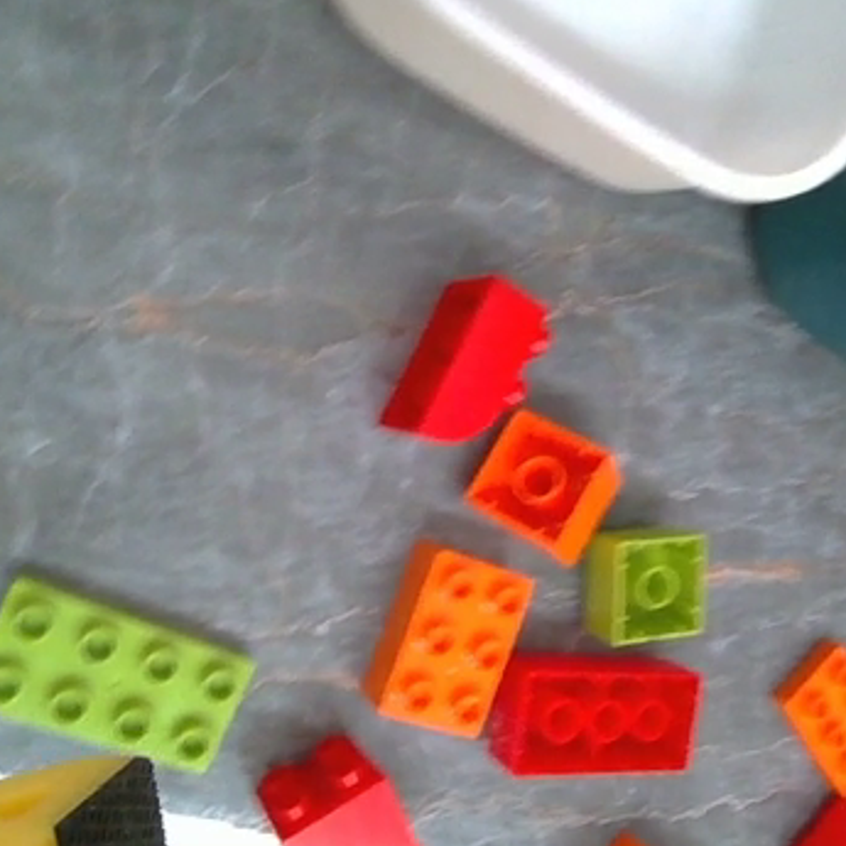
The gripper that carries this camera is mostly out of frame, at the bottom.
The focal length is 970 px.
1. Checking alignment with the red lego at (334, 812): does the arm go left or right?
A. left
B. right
A. left
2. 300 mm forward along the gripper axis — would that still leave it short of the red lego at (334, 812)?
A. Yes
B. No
B. No
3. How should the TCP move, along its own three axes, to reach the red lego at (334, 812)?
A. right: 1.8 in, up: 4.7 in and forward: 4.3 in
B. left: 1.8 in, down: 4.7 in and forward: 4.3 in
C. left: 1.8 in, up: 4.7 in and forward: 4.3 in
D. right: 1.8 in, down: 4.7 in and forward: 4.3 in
B. left: 1.8 in, down: 4.7 in and forward: 4.3 in
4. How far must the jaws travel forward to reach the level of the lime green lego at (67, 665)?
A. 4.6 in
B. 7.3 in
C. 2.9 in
A. 4.6 in
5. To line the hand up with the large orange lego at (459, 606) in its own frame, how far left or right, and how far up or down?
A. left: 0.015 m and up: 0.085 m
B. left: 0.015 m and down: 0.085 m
B. left: 0.015 m and down: 0.085 m
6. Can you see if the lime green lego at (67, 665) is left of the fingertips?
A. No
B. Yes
B. Yes
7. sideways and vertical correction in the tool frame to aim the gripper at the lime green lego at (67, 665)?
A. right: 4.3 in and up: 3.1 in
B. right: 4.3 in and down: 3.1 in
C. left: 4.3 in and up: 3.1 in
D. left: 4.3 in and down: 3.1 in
D. left: 4.3 in and down: 3.1 in
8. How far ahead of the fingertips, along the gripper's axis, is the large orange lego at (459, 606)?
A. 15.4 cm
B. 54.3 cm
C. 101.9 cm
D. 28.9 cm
A. 15.4 cm
